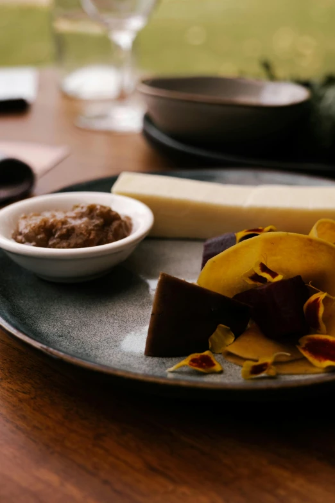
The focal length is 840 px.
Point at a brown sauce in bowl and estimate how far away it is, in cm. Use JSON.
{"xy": [73, 227], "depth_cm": 42.5}
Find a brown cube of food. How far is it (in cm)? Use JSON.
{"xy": [189, 318], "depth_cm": 36.6}
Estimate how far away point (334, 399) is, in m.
0.351
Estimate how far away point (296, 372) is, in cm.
35.0
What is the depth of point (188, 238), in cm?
48.9
